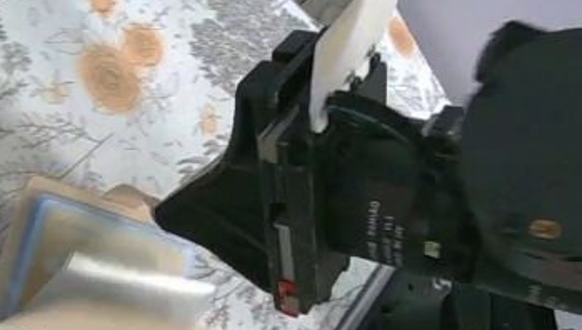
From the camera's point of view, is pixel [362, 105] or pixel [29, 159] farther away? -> Pixel [29, 159].
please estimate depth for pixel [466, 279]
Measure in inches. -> Approximately 10.0 inches.
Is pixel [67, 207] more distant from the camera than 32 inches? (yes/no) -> No.
